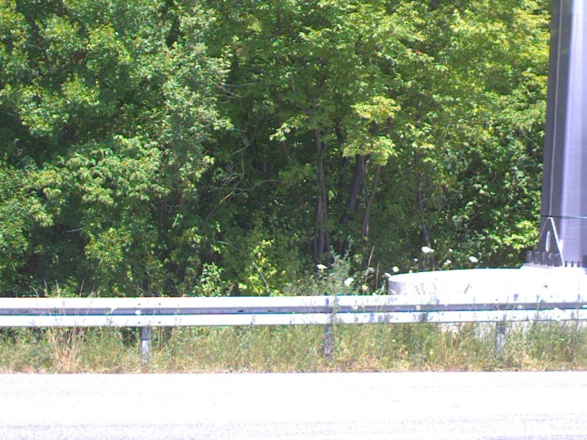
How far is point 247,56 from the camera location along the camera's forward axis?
74.5 feet

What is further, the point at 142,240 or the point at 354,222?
the point at 354,222

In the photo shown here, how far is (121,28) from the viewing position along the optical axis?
2194cm

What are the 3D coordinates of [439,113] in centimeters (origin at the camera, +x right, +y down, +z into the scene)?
(191, -139, 2444)

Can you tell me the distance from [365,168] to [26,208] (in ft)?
19.8

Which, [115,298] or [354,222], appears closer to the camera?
[115,298]

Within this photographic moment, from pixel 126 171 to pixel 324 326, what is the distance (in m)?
2.95

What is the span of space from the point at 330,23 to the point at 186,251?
3707mm

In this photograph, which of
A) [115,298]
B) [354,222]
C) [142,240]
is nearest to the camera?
[115,298]

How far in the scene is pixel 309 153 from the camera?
2526cm

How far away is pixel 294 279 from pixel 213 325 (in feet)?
12.4

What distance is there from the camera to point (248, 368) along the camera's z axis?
20.3 meters

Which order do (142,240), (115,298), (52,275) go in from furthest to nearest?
1. (52,275)
2. (142,240)
3. (115,298)

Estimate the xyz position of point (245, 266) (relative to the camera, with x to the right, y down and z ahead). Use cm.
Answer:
(-63, 60, 2440)

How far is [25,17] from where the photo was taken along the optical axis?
21.7 m

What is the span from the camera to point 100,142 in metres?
23.7

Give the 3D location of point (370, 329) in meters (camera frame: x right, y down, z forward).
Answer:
(0.86, 1.22, 21.09)

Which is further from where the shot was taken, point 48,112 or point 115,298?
point 48,112

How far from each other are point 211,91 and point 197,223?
3.10m

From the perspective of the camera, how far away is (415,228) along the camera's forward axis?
25.6 m

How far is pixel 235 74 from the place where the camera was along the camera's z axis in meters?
21.8

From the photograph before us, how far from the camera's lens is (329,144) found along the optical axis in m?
27.2

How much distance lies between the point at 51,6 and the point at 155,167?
246cm
